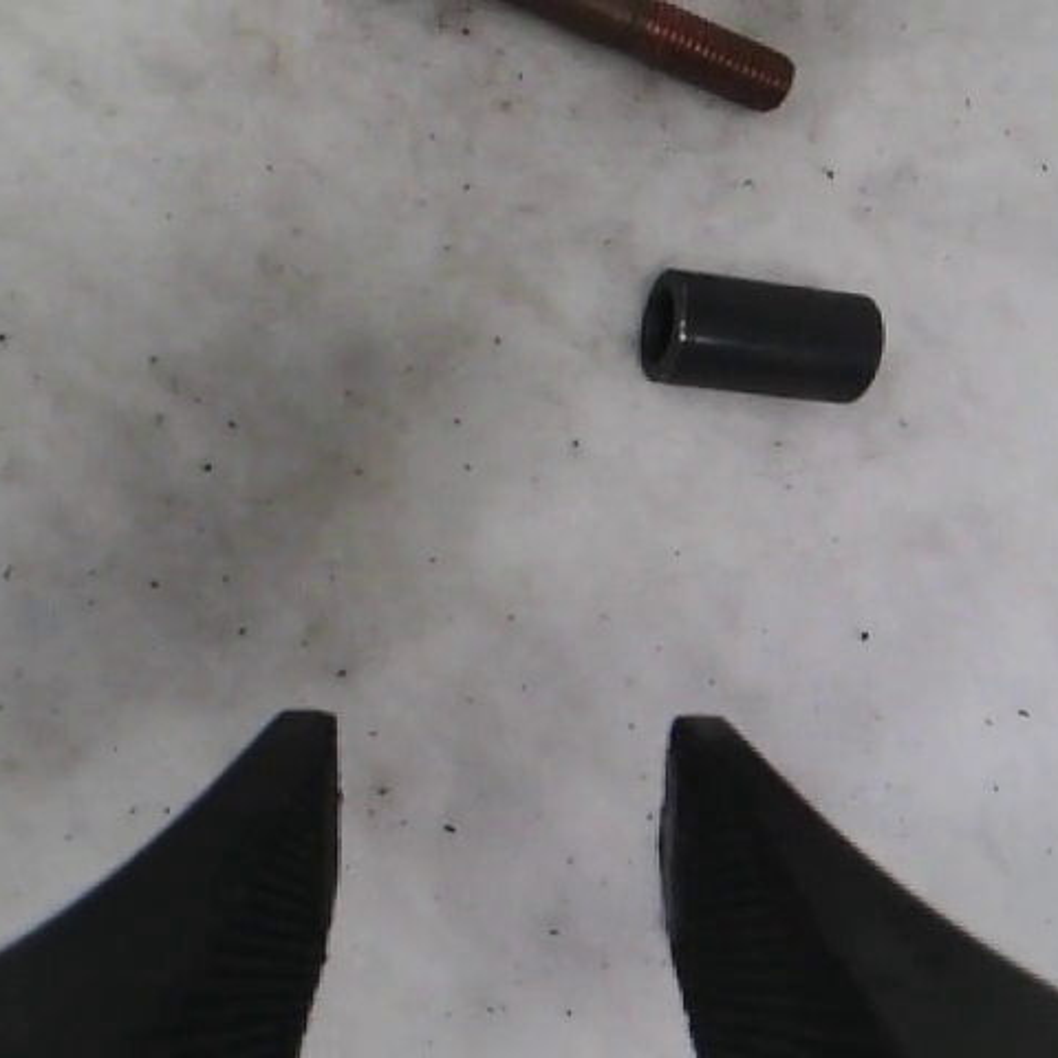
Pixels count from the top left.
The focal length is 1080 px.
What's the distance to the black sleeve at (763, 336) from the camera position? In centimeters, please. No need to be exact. About 16 cm from the camera.
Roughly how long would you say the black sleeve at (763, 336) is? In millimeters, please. Around 37 mm, longest side.
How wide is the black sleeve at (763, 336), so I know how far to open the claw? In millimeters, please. Around 17 mm across.
